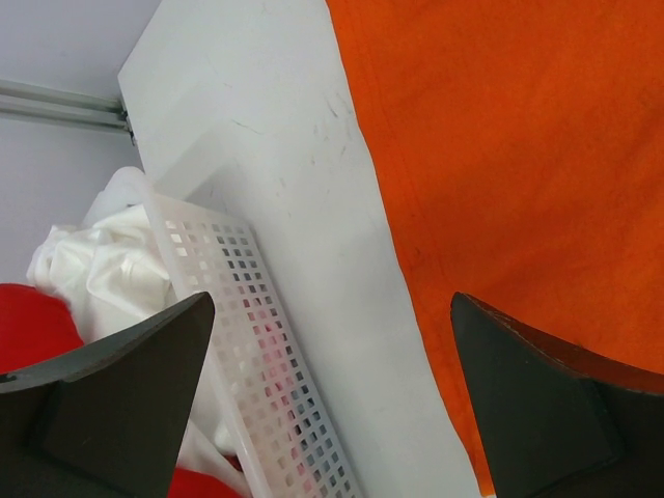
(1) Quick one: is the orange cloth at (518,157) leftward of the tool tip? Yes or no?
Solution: No
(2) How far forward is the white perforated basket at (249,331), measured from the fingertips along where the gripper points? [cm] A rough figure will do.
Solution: About 6 cm along the axis.
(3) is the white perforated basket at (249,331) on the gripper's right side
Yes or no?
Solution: No
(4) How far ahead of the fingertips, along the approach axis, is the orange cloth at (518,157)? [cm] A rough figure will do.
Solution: 9 cm along the approach axis.
